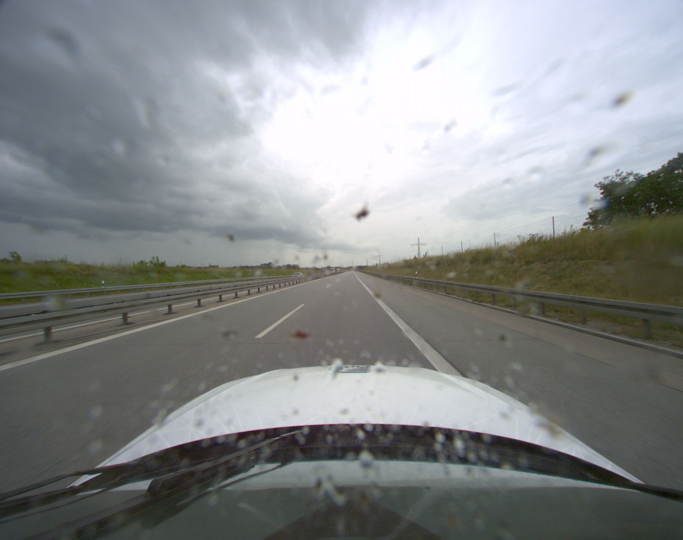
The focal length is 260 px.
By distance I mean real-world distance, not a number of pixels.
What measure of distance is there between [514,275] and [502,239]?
544 cm

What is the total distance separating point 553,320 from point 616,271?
10.4 feet

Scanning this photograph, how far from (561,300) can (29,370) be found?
37.3 feet

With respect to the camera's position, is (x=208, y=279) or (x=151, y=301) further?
(x=208, y=279)

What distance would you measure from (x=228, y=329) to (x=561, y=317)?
9038mm

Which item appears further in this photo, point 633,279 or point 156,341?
point 633,279

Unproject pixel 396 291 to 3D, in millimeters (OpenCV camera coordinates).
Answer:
(3493, 1592, 17697)

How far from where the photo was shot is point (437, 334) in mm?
5916

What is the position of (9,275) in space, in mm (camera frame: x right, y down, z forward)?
(-24137, 490, 18331)

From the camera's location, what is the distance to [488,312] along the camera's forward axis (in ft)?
29.0

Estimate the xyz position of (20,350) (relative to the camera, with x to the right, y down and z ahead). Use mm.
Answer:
(-7055, 1754, 5533)

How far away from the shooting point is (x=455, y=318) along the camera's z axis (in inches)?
308

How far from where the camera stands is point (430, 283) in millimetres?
18355

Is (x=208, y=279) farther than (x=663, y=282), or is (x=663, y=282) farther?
(x=208, y=279)

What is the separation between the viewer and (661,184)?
29.8m

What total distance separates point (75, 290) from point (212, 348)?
22.9 metres

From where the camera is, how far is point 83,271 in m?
23.6

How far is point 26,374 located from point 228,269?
2034 inches

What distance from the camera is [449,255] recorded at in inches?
984

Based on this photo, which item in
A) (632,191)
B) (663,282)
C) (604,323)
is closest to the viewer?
(604,323)

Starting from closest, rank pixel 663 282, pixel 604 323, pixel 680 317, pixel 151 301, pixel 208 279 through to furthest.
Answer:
pixel 680 317
pixel 604 323
pixel 663 282
pixel 151 301
pixel 208 279

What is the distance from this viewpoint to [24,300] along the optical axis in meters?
16.7

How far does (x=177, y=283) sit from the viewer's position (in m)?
30.8
